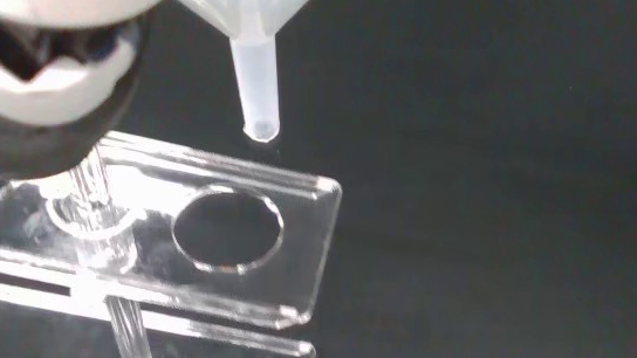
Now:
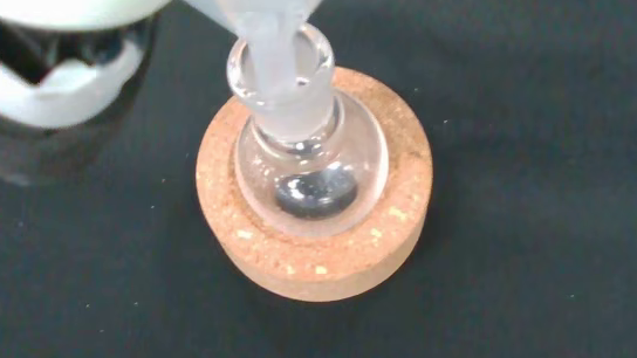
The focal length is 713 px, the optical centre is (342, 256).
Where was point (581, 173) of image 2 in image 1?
out of view
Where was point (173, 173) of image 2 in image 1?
out of view
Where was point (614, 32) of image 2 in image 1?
out of view
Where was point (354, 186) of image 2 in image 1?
out of view
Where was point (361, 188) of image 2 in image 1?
out of view
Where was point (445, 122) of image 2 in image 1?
out of view
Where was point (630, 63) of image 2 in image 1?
out of view
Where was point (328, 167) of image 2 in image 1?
out of view
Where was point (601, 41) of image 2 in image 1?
out of view
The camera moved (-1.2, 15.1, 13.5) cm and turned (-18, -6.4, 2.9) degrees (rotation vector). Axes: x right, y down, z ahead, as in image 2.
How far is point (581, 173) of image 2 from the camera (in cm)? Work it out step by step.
Match in image 1: out of view, so can't triangulate
Depth ≈ 26.5 cm
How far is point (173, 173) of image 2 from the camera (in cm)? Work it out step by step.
Match in image 1: out of view, so can't triangulate
Depth ≈ 27.0 cm
